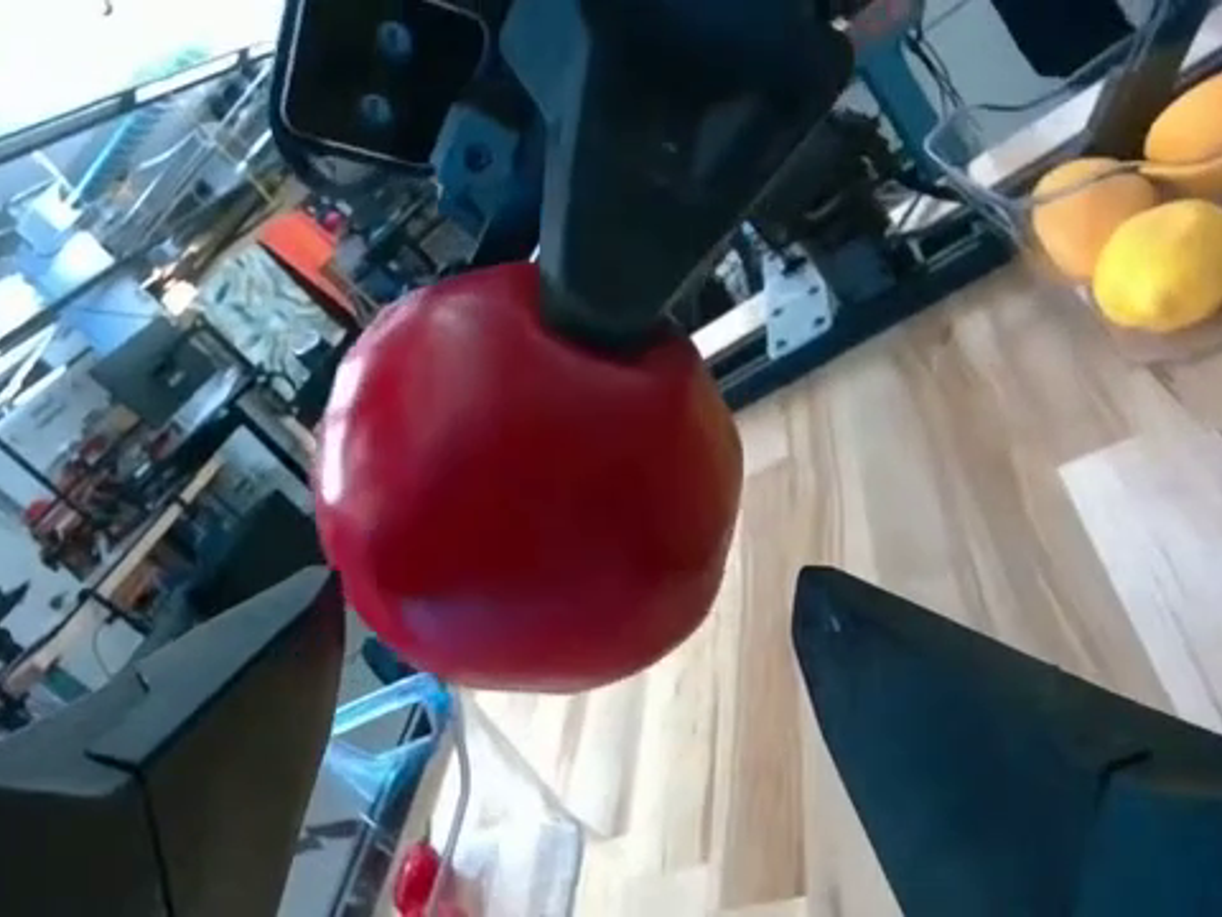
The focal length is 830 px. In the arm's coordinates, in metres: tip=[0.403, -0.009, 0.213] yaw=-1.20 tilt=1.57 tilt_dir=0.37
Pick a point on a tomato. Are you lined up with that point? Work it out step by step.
Tomato: at (525, 485)
Going straight down, the gripper lands: below the picture
Gap right in the picture ≈ 0.003 m
Gap up in the picture ≈ 0.008 m
Picture right, in the arm's axes = (cos(yaw), sin(yaw)) = (cos(-1.20), sin(-1.20)) = (0.362, -0.932)
Picture up, in the arm's axes = (-sin(yaw), cos(yaw)) = (0.932, 0.362)
Move = gap right × picture right + gap up × picture up = 0.003 × (0.362, -0.932) + 0.008 × (0.932, 0.362) = (0.009, 0.000) m
Goal = tip + move = (0.403, -0.009) + (0.009, 0.000) = (0.412, -0.009) m
Length of the move = √(0.009² + 0.000²) = 0.009 m
Lined up (within 0.02 m)? 0.009 < 0.02, so yes
